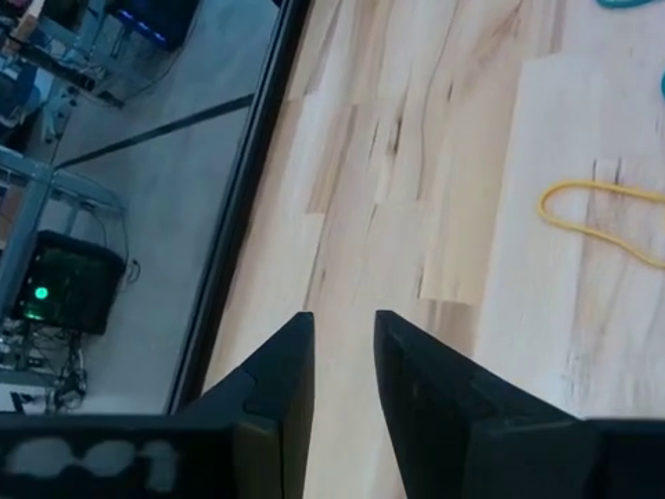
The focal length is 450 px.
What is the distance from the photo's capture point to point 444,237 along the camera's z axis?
10.65 inches

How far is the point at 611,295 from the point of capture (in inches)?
8.10

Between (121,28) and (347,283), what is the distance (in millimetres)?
3318

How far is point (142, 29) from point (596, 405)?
329.0 cm

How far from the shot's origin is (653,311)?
19.5cm

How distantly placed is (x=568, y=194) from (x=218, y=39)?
2.766m

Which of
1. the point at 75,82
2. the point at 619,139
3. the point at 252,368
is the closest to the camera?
the point at 252,368

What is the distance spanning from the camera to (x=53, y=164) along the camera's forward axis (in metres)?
4.287

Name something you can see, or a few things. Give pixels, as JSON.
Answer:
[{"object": "yellow band", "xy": [636, 222]}]

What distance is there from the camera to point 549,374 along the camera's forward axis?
0.695 feet

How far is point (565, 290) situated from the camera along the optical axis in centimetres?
21.9

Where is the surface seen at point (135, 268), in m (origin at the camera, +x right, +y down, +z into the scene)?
(-1.096, 0.104, 2.424)

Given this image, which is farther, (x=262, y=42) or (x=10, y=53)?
(x=10, y=53)

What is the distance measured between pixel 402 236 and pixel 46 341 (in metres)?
2.900

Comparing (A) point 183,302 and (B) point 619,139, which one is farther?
(A) point 183,302

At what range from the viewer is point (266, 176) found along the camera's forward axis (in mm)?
410

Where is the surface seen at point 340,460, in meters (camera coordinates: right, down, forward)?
(0.004, 0.127, 0.268)

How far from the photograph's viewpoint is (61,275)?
2289mm
